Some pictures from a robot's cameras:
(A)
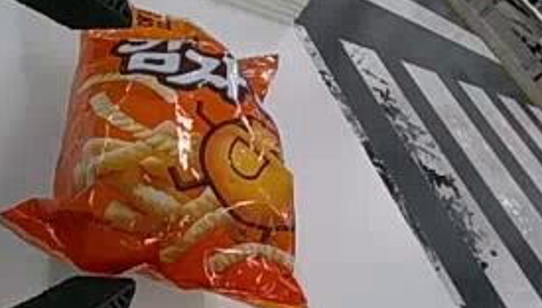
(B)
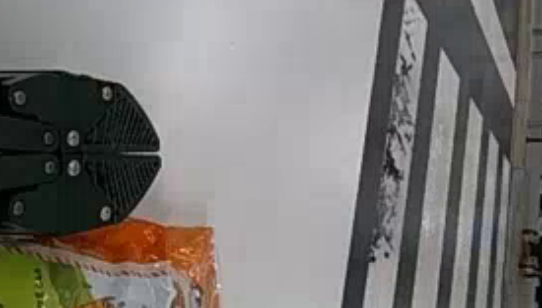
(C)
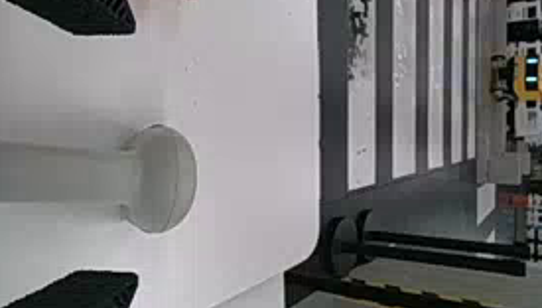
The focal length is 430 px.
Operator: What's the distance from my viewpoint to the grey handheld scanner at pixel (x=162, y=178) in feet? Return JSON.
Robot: {"result_ft": 0.8}
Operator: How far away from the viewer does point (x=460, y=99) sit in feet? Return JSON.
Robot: {"result_ft": 15.8}
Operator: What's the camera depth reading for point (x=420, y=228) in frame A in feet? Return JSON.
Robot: {"result_ft": 6.4}
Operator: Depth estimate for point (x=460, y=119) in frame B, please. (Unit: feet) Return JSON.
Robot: {"result_ft": 11.6}
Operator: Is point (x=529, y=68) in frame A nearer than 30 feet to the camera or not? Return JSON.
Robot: {"result": true}
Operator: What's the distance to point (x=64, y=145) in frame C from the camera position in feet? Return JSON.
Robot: {"result_ft": 0.9}
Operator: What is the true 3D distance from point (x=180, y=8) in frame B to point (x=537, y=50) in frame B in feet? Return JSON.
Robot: {"result_ft": 24.0}
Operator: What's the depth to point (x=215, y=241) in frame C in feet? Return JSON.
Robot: {"result_ft": 1.3}
